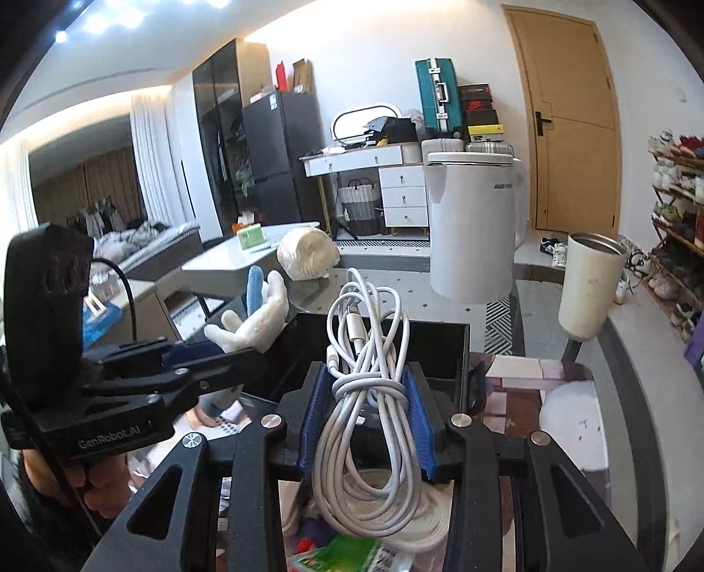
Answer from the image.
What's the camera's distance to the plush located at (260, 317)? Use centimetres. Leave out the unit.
14.6
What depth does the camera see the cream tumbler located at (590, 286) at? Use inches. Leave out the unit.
9.2
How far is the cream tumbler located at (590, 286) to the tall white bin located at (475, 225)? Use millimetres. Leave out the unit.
177
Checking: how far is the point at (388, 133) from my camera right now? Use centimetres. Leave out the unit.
173.4
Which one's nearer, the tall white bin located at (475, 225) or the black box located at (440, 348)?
black box
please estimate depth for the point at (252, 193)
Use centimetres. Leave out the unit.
247.2
